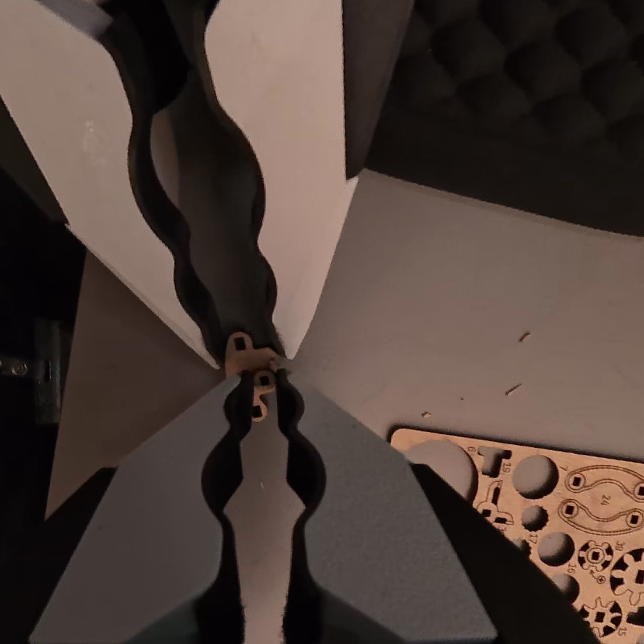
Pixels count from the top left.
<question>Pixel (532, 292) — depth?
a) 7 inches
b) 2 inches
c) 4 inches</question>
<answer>a)</answer>
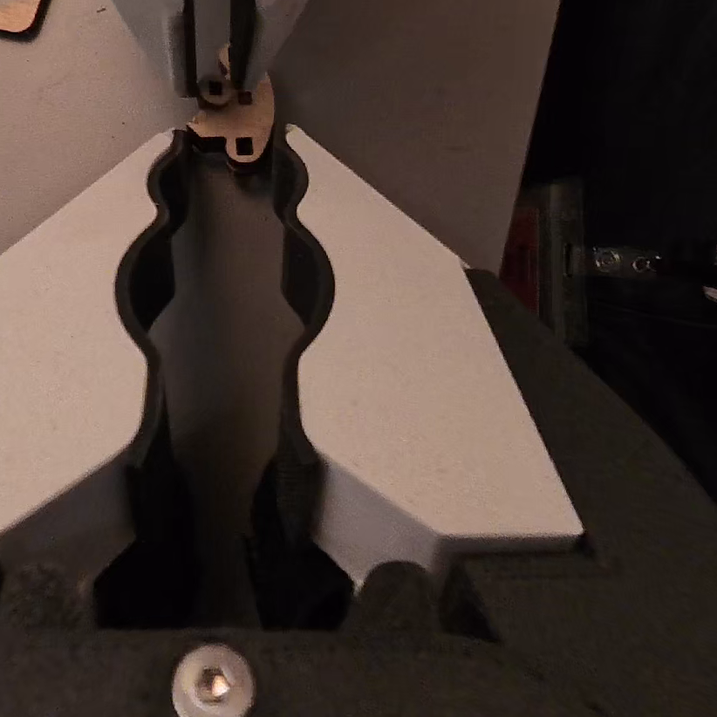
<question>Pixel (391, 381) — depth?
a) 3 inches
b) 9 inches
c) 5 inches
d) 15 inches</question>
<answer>a)</answer>
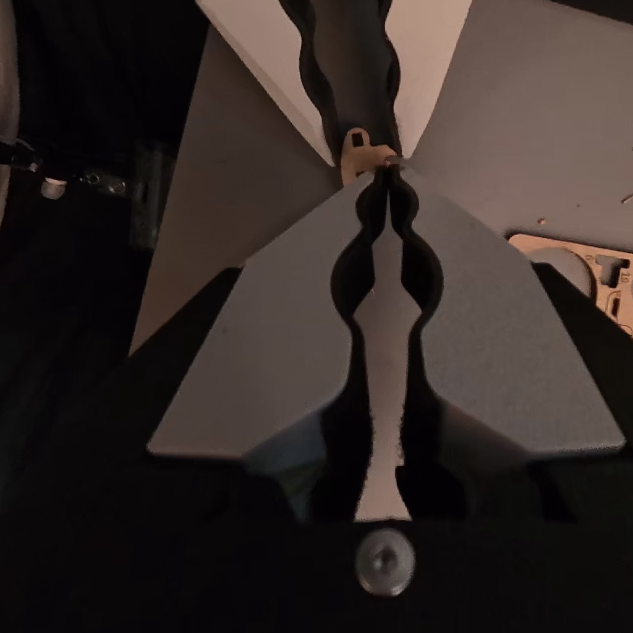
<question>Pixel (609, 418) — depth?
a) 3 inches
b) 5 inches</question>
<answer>a)</answer>
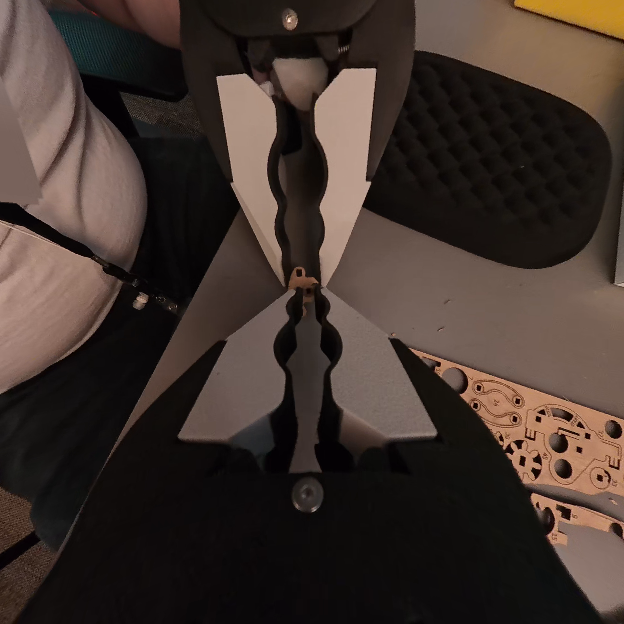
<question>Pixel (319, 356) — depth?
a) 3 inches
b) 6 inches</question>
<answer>b)</answer>
